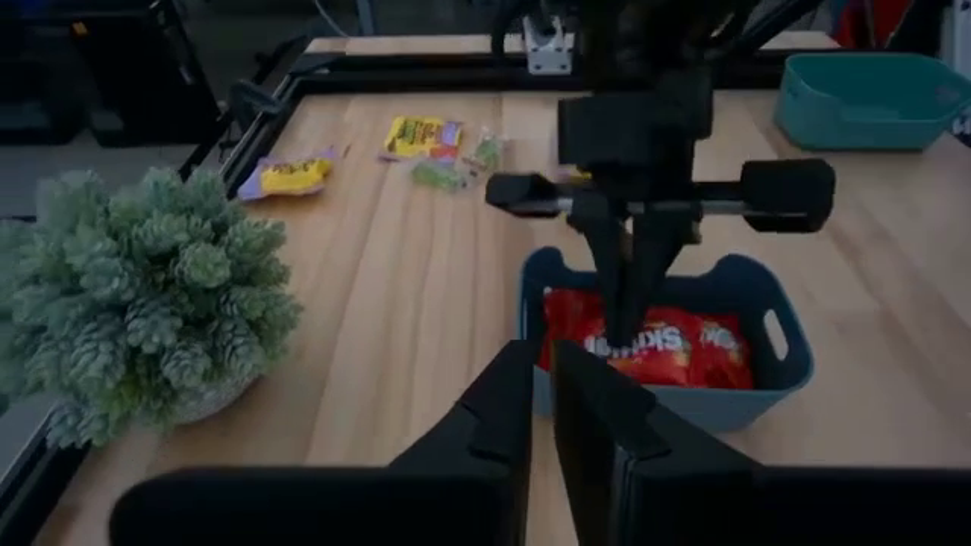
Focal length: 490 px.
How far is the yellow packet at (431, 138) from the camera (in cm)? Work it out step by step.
True span ~ 7.7 cm
Opposite edges: (386, 136), (459, 140)
Apparent span = sqrt((459 - 386)**2 + (140 - 136)**2) = 73 px
Distance = focal length * true span / apparent span = 490 * 7.7 / 73 = 51.7 cm
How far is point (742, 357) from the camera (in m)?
0.288
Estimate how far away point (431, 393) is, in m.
0.311
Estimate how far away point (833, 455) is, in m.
0.277
